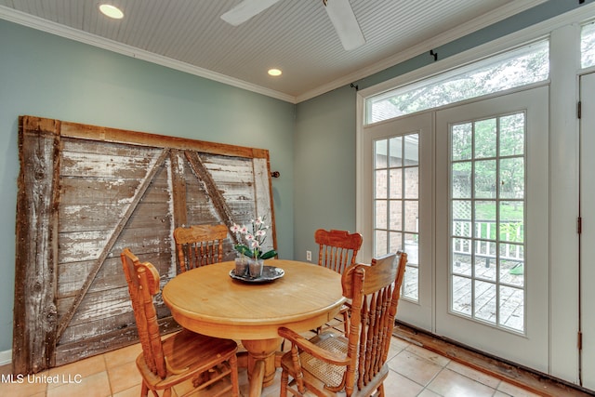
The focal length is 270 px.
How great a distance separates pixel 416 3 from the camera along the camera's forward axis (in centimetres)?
204

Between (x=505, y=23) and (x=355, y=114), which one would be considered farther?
(x=355, y=114)

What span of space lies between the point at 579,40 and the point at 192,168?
3322 millimetres

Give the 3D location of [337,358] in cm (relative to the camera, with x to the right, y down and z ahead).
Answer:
(17, 66, 113)

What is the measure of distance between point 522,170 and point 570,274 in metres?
0.77

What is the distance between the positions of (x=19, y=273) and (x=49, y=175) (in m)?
0.77

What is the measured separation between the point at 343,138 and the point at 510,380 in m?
2.64

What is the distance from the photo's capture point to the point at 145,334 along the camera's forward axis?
49.4 inches

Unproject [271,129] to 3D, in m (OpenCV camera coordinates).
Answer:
(-0.35, -0.95, 3.78)

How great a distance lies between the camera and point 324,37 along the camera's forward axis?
8.18ft

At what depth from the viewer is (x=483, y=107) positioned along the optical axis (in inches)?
88.5

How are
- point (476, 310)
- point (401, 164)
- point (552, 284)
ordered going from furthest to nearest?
1. point (401, 164)
2. point (476, 310)
3. point (552, 284)

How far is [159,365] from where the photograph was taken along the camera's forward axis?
124 centimetres

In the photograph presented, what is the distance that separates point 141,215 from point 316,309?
2046mm

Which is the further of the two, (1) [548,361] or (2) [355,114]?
(2) [355,114]

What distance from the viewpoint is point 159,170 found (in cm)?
274

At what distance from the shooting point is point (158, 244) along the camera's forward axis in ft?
8.77

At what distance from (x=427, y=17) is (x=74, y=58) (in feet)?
9.92

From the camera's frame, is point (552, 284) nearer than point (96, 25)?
Yes

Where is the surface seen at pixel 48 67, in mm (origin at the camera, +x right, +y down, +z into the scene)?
(-2096, -1105, 2305)

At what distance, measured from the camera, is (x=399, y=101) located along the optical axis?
2893mm

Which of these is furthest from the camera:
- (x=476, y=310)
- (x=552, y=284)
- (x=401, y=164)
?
(x=401, y=164)

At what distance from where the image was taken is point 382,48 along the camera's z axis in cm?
267
